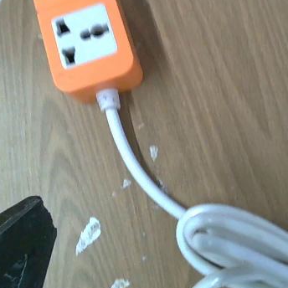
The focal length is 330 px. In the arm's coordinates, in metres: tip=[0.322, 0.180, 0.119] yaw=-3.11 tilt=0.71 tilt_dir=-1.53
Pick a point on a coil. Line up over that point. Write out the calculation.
Coil: at (248, 250)
Spot straight below the gripper: (185, 198)
Gap right in the image ≈ 0.033 m
Gap up in the image ≈ -0.026 m
Image right, in the arm's axes = (cos(yaw), sin(yaw)) = (cos(-3.11), sin(-3.11)) = (-1.000, -0.032)
Image up, in the arm's axes = (-sin(yaw), cos(yaw)) = (0.032, -1.000)
Move = gap right × image right + gap up × image up = 0.033 × (-1.000, -0.032) + (-0.026) × (0.032, -1.000) = (-0.034, 0.025) m
New position = tip + move = (0.322, 0.180) + (-0.034, 0.025) = (0.288, 0.205) m
Distance to move = √((-0.034)² + 0.025²) = 0.042 m
Lined up to begin with (within 0.02 m)? 0.042 ≥ 0.02, so no
